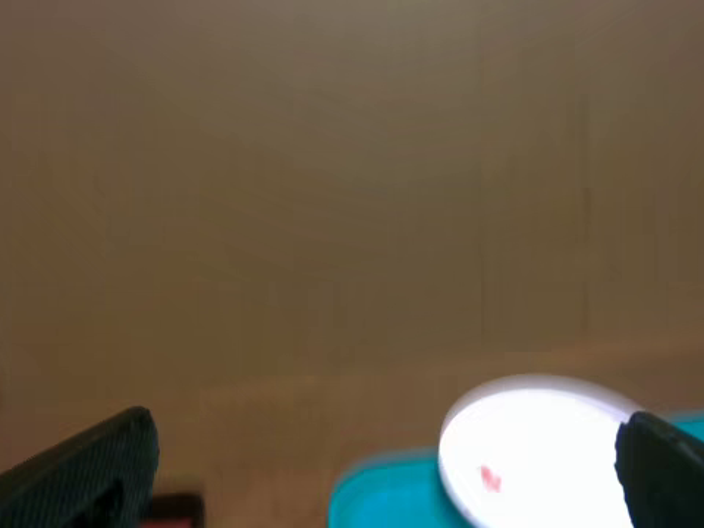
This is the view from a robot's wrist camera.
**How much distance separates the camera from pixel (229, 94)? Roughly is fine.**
59 centimetres

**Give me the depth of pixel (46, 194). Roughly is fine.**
62 centimetres

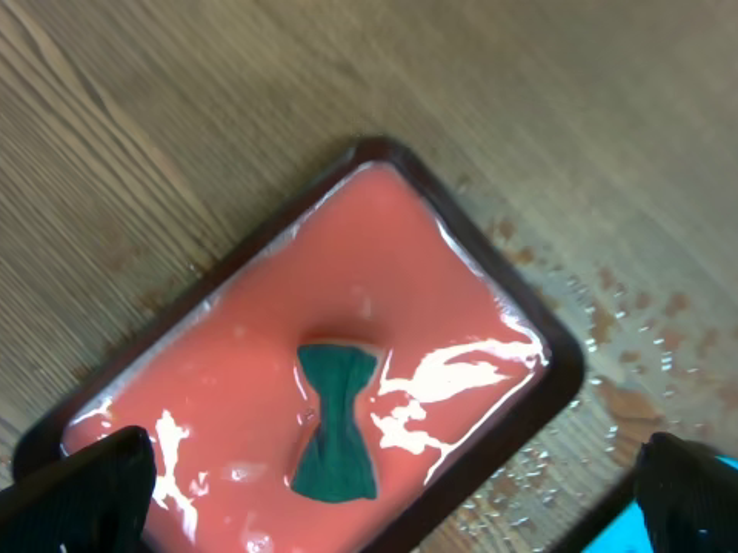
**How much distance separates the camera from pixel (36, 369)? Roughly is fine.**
30 centimetres

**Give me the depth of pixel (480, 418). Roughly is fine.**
31 centimetres

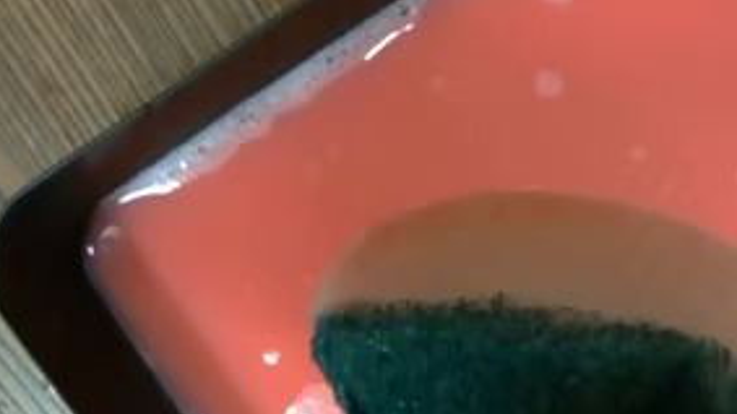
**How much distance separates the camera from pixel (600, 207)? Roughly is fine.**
23 centimetres

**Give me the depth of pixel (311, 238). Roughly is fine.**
25 centimetres

